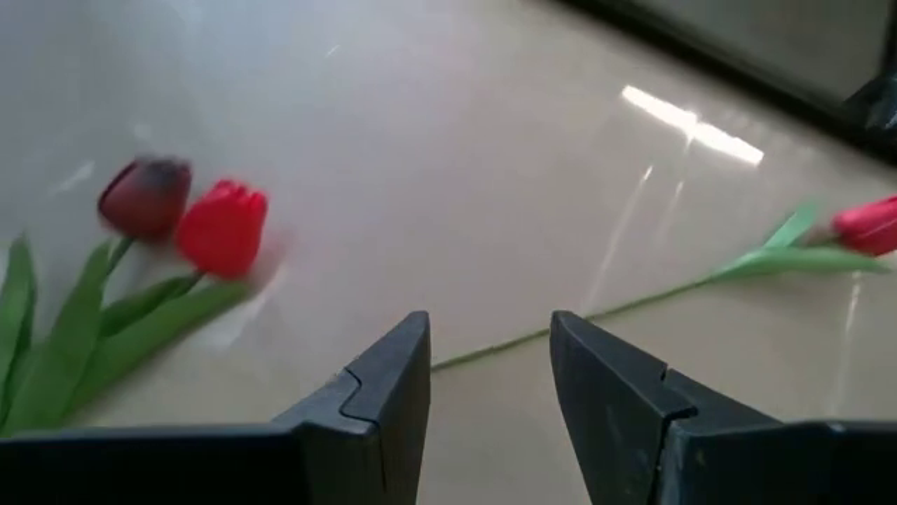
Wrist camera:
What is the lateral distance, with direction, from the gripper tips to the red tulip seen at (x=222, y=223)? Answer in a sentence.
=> The lateral move that lines the hand up with the red tulip seen at (x=222, y=223) is 11.9 cm to the left.
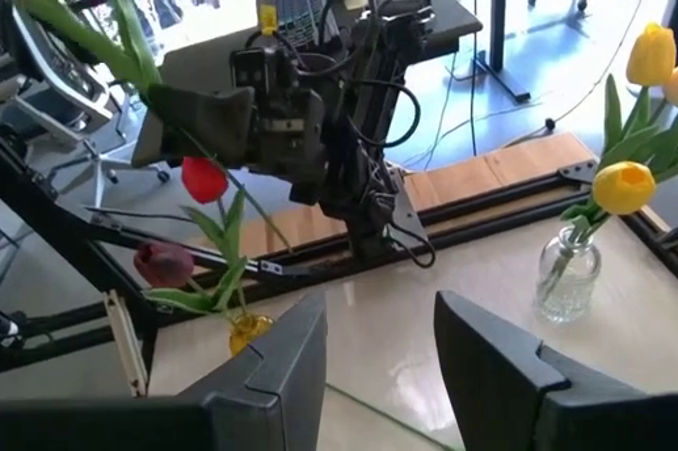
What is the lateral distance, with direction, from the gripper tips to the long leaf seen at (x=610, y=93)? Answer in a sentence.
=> The lateral move that lines the hand up with the long leaf seen at (x=610, y=93) is 23.0 cm to the right.
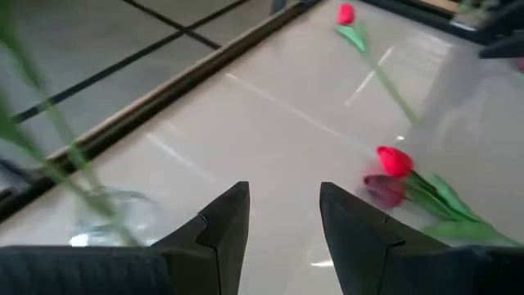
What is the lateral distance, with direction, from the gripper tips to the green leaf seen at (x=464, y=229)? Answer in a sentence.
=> The lateral move that lines the hand up with the green leaf seen at (x=464, y=229) is 21.4 cm to the right.
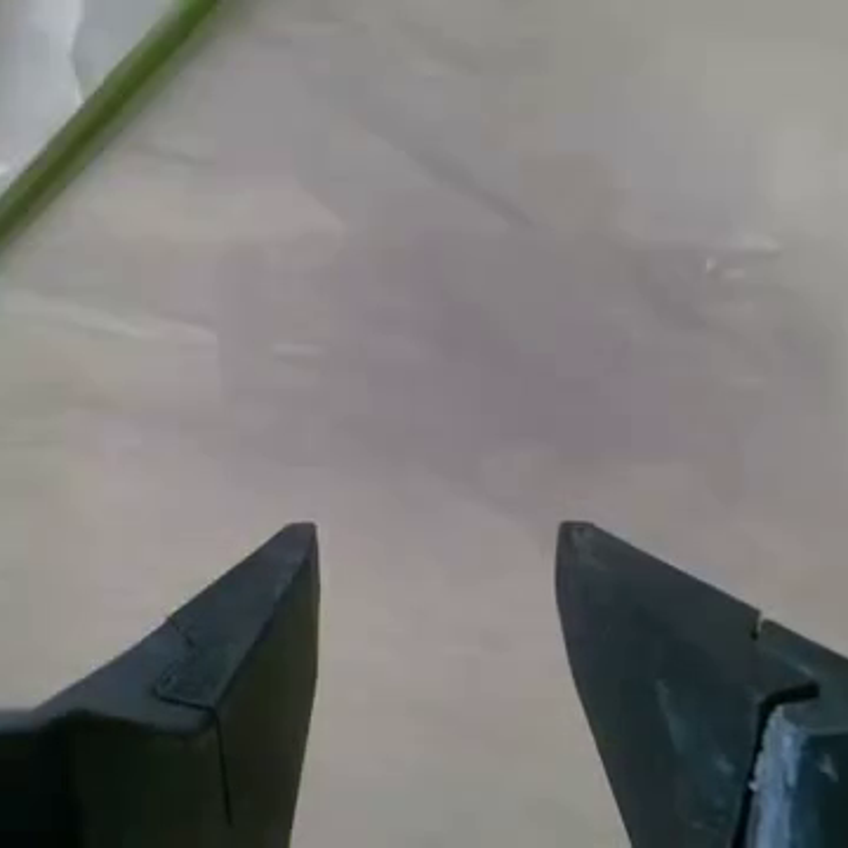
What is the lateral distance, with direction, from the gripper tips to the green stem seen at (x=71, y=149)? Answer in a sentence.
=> The lateral move that lines the hand up with the green stem seen at (x=71, y=149) is 6.0 cm to the left.
